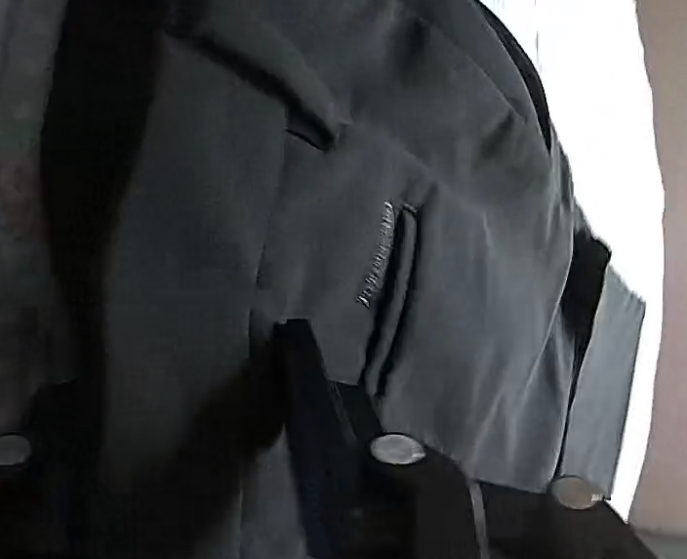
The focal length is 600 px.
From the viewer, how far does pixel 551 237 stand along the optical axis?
0.299 m

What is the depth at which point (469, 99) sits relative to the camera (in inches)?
8.28

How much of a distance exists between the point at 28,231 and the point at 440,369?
14.8 cm

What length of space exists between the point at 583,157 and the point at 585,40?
0.135 m

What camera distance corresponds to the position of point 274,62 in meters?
0.127

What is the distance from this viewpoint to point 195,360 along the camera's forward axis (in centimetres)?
10.5

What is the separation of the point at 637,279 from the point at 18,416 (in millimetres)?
783

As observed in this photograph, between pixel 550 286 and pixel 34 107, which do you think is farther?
pixel 550 286

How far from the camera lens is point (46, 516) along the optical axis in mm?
69

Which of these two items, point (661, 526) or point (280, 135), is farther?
point (661, 526)

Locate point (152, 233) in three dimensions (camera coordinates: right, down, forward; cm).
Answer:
(-3.4, -0.8, 10.3)

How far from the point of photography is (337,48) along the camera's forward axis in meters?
0.154

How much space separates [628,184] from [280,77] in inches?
26.50

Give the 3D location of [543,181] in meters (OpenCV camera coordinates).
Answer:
(0.097, -0.043, 0.275)

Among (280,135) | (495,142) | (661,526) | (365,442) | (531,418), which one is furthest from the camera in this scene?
(661,526)

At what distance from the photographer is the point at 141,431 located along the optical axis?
0.092 m

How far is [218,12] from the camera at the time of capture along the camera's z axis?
114 millimetres

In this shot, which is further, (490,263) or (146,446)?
(490,263)

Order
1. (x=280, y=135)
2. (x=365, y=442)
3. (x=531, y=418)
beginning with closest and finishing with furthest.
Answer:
1. (x=365, y=442)
2. (x=280, y=135)
3. (x=531, y=418)

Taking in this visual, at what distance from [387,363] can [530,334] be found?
4.83 inches

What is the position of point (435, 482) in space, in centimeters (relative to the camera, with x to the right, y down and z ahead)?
(1.4, 2.8, 7.9)

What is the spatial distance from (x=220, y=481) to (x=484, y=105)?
17.3cm

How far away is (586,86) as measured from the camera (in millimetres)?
490
